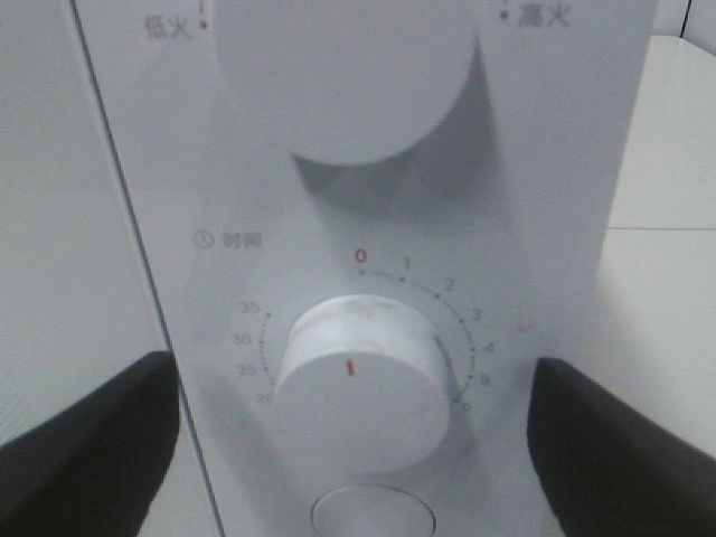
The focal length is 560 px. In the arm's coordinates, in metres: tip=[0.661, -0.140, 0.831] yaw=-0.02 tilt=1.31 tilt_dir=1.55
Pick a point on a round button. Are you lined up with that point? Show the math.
Round button: at (354, 509)
Where the gripper would land if lowered vertically: (359, 393)
Gap right in the picture: about -0.002 m
Gap up in the picture: about 0.005 m, after correcting for the viewing angle (in raw pixels, the point is below the landing spot)
Picture right, in the arm's axes = (cos(yaw), sin(yaw)) = (cos(-0.02), sin(-0.02)) = (1.000, -0.020)
Picture up, in the arm's axes = (-sin(yaw), cos(yaw)) = (0.020, 1.000)
Move = gap right * picture right + gap up * picture up = -0.002 * (1.000, -0.020) + 0.005 * (0.020, 1.000) = (-0.002, 0.005) m
Target = tip + move = (0.661, -0.140) + (-0.002, 0.005) = (0.659, -0.135) m
Length of the move = sqrt((-0.002)^2 + 0.005^2) = 0.005 m
Lined up (within 0.02 m)? 0.005 < 0.02, so yes
